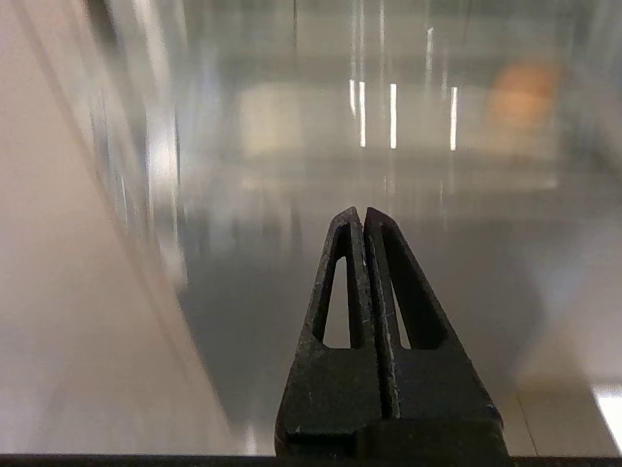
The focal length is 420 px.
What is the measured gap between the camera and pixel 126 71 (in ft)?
1.645

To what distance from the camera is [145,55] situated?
489mm

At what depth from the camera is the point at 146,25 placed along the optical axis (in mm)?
469

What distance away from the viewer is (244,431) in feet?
3.470

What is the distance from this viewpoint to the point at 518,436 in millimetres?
1009

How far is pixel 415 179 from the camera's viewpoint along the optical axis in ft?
1.657

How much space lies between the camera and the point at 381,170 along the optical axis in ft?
1.691
